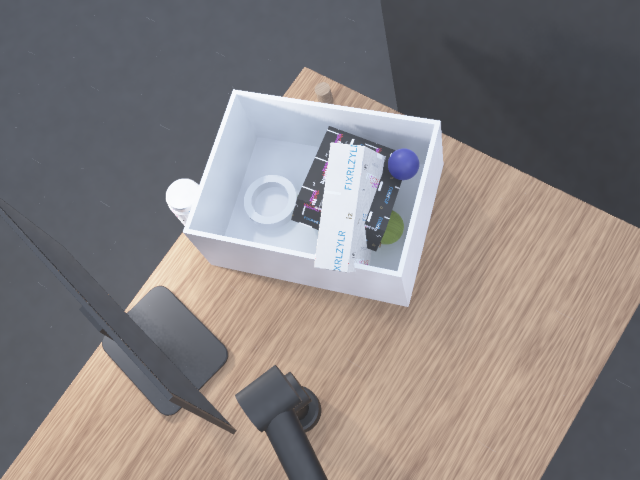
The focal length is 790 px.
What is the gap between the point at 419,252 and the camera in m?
1.459

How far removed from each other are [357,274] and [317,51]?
1302mm

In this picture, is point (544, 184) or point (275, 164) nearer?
point (544, 184)

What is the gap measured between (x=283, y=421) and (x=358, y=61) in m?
1.621

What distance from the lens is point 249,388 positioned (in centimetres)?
103.5

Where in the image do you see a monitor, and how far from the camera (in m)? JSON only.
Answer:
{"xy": [155, 321], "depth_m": 1.523}

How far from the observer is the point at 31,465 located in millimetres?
1469

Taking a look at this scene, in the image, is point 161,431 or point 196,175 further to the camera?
point 196,175

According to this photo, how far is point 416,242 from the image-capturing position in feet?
4.579

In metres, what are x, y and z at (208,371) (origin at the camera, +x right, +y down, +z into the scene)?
(-0.208, 0.245, 1.467)

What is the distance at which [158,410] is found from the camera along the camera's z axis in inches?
57.34

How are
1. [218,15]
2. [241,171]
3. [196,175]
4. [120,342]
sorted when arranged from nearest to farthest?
[120,342], [241,171], [196,175], [218,15]

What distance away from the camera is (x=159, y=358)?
125.5cm

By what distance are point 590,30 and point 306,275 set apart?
2.390 feet

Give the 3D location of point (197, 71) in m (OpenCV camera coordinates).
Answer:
(-0.394, -0.542, 2.529)

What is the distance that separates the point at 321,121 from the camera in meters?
1.503

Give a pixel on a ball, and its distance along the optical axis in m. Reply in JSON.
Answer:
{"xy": [403, 164], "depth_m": 1.384}

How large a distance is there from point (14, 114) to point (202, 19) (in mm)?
695

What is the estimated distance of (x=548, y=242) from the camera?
1455mm
